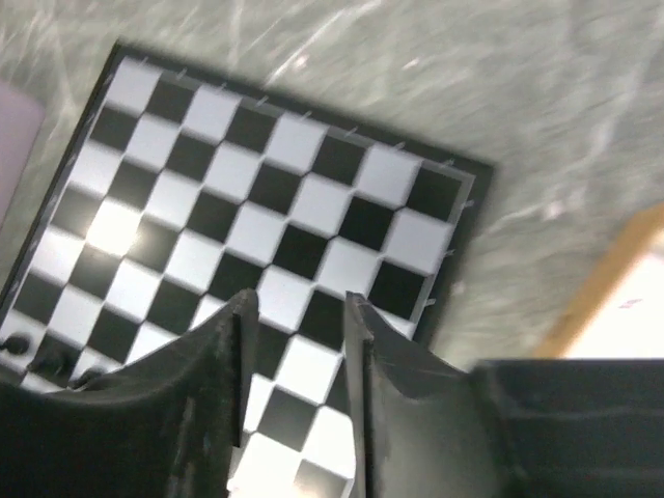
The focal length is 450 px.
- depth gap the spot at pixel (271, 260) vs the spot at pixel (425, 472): 0.220 m.
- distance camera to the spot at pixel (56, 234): 0.304 m.
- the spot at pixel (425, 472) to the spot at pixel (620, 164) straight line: 0.287 m.
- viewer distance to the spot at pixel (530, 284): 0.279 m.
